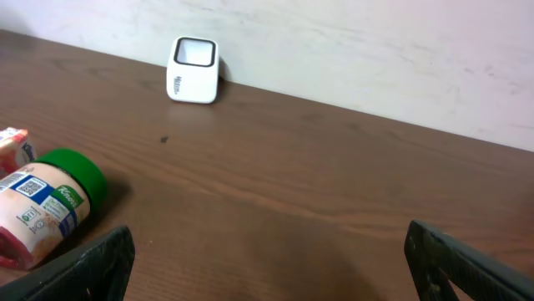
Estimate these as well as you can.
forward gap from the jaw tips along the tool axis to the jar = 4.1 in
the jar horizontal offset from tool tip = left by 6.6 in
